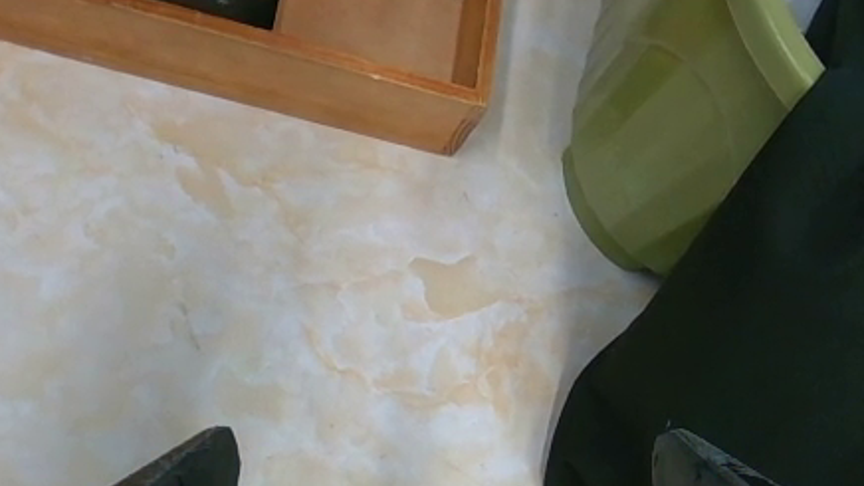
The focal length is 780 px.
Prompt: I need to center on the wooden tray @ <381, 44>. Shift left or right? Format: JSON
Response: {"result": "left"}

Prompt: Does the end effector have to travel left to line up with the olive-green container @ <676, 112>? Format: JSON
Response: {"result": false}

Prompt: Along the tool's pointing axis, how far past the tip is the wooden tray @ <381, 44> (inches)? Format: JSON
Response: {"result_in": 10.2}

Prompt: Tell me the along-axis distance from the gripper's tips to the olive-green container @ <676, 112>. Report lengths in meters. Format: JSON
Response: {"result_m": 0.158}

